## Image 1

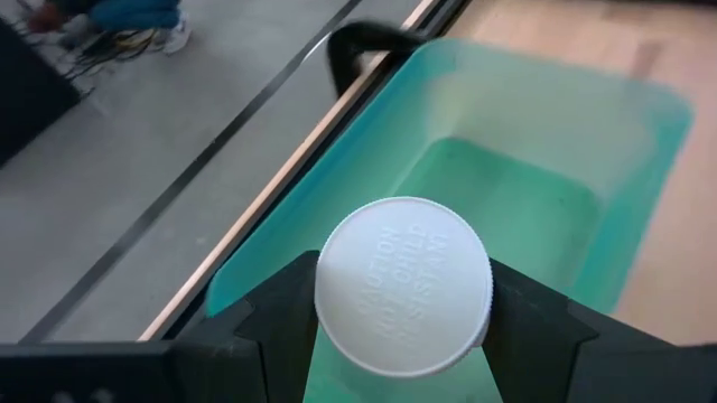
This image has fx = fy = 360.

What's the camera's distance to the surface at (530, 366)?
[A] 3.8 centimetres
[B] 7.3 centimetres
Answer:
[B] 7.3 centimetres
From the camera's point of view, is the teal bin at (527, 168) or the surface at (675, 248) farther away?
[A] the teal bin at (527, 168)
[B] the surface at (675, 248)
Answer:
[A] the teal bin at (527, 168)
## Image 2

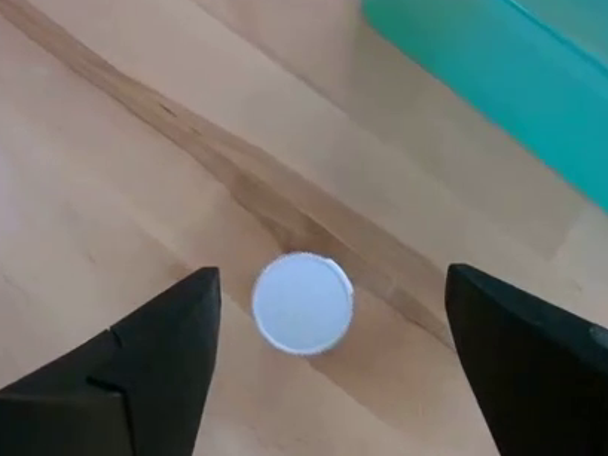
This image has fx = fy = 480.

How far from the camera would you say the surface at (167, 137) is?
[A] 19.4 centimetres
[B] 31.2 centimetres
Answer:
[A] 19.4 centimetres
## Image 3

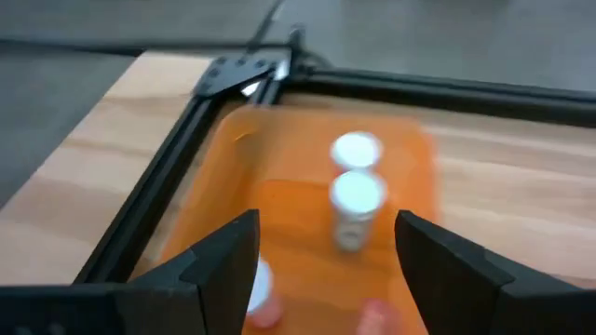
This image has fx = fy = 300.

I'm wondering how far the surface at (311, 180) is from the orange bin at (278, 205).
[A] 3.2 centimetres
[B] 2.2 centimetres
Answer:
[A] 3.2 centimetres
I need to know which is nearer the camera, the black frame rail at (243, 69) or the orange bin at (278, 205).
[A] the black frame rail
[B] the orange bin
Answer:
[B] the orange bin
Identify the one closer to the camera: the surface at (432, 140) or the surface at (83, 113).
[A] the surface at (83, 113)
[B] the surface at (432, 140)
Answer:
[B] the surface at (432, 140)
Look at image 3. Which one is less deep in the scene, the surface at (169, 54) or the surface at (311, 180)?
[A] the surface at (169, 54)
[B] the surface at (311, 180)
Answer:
[B] the surface at (311, 180)
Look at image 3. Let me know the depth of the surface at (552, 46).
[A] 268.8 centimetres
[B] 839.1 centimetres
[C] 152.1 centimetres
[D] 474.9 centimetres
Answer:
[C] 152.1 centimetres
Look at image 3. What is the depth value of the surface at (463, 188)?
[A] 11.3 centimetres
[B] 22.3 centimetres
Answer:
[B] 22.3 centimetres
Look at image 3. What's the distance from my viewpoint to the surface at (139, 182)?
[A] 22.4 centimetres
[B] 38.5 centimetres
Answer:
[A] 22.4 centimetres
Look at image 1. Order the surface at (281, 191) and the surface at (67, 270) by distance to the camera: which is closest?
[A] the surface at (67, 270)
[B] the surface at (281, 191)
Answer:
[B] the surface at (281, 191)
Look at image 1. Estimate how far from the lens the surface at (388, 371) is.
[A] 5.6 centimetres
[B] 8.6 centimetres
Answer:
[B] 8.6 centimetres
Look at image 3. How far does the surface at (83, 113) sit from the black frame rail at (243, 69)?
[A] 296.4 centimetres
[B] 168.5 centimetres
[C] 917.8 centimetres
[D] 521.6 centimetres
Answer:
[B] 168.5 centimetres
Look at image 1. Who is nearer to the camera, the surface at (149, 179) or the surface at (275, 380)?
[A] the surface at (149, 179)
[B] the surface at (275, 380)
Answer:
[B] the surface at (275, 380)
